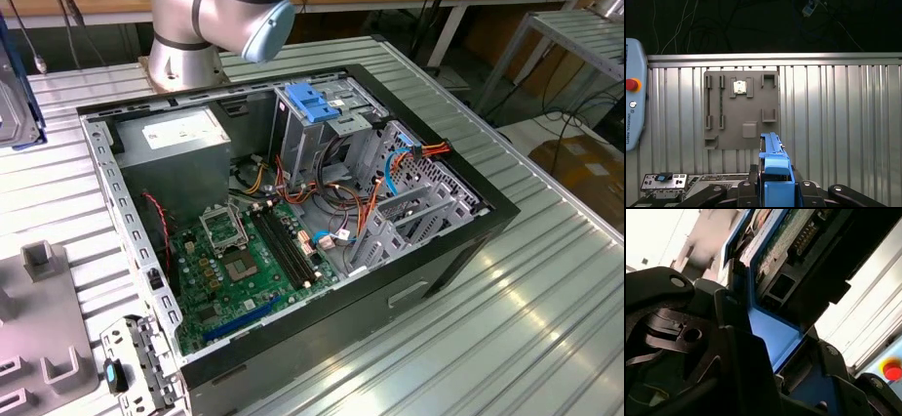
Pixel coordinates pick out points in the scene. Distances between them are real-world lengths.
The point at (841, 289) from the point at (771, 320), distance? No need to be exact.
30 millimeters.
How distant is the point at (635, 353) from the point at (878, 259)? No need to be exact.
453 millimeters.
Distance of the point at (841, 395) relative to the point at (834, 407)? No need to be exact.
5 millimeters.
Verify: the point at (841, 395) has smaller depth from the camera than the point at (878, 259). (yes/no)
Yes.
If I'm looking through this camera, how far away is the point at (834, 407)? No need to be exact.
98 millimeters.
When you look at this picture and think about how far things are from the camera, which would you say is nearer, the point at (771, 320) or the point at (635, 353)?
The point at (635, 353).
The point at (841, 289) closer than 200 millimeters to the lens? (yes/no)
Yes.
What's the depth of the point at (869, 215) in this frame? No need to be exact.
117 millimeters.
